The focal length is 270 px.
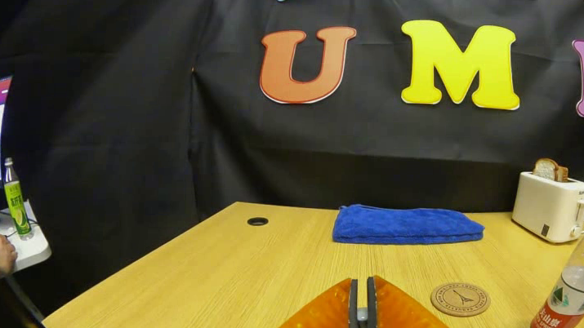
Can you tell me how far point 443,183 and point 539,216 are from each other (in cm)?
27.8

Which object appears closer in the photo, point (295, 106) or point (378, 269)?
point (378, 269)

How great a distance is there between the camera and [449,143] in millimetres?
580

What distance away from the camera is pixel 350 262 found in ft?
1.384

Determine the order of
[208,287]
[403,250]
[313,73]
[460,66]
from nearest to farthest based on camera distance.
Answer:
1. [208,287]
2. [403,250]
3. [460,66]
4. [313,73]

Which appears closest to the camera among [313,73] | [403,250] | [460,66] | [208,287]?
[208,287]

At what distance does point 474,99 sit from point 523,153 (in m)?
0.222

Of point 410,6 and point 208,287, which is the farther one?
point 410,6

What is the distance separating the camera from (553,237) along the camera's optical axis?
1.061ft

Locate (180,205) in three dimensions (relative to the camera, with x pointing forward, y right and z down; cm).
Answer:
(81.6, -38.5, 14.8)

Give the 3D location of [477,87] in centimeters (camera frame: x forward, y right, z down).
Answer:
(53.6, 47.3, -24.3)

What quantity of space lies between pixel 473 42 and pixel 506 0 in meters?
0.261

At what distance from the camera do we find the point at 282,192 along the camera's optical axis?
0.780m

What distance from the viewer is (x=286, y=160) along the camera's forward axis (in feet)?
2.486

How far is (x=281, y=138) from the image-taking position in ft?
2.473

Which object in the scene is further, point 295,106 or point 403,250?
point 295,106

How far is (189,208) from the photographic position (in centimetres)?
84.1

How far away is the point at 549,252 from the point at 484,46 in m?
0.632

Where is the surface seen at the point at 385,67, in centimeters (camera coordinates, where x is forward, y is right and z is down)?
(64.1, 24.3, -30.8)

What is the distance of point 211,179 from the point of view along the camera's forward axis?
0.857 m

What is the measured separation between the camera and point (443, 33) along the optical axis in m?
0.556

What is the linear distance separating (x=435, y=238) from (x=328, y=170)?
357mm

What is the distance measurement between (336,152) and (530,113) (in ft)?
1.859
